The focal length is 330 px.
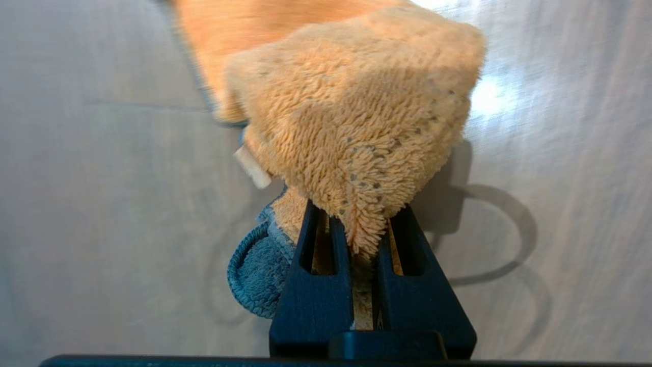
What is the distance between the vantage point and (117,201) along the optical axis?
0.234 m

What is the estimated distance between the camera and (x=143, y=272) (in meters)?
0.250

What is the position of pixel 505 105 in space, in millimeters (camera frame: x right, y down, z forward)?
(86, -38, 157)

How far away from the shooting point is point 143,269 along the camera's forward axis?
24.9 centimetres

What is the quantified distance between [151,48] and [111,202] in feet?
0.379

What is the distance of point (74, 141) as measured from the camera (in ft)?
0.742

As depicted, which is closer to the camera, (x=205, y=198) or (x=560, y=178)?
(x=560, y=178)

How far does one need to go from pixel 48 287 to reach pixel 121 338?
0.079m

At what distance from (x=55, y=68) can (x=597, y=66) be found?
1.002 feet

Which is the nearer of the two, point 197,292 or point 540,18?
point 540,18

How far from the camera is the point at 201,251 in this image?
0.229m

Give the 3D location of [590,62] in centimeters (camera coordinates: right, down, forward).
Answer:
(11.7, -5.4, 14.4)

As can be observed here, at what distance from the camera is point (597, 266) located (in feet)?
0.560

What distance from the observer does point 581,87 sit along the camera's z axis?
148 millimetres

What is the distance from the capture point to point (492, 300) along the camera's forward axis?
18.9cm

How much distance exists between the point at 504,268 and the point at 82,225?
0.296 metres

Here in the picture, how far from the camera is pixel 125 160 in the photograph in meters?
0.220

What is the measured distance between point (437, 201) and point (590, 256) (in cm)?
8.3

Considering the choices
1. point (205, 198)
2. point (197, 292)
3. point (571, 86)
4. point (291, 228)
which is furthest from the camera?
point (197, 292)

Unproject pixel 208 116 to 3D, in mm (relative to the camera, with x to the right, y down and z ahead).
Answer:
(-71, -40, 195)

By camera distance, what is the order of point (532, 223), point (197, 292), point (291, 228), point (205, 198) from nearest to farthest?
point (291, 228)
point (532, 223)
point (205, 198)
point (197, 292)

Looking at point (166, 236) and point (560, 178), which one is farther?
point (166, 236)

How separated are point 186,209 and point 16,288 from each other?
0.717ft
